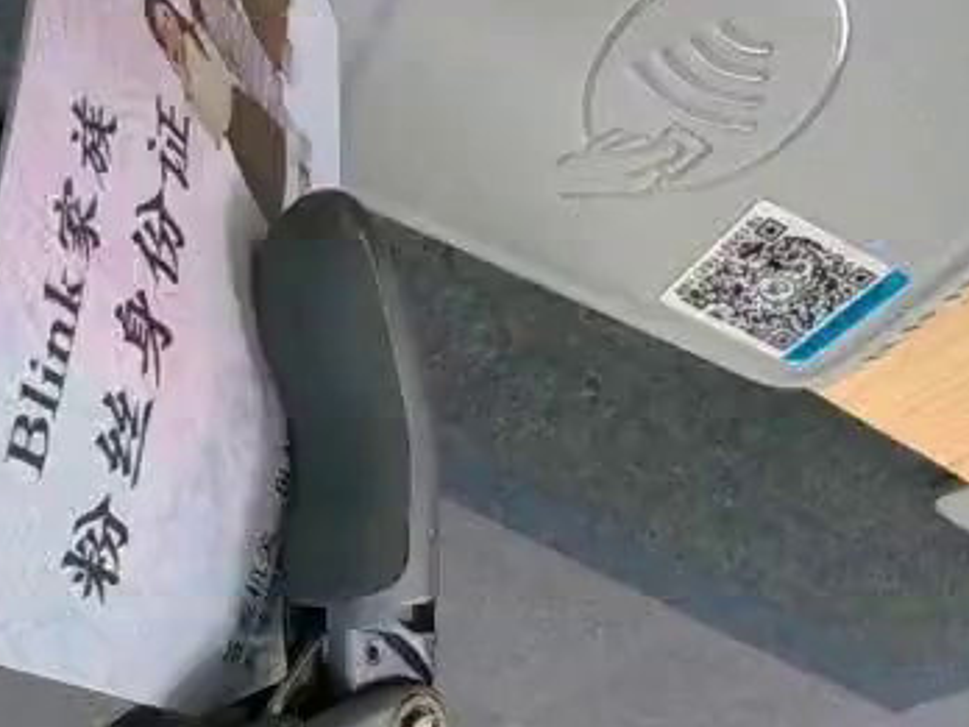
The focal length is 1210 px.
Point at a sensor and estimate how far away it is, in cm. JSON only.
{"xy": [797, 90], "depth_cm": 14.0}
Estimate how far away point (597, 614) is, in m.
1.844
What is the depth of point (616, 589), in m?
1.770
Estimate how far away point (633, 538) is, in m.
1.650
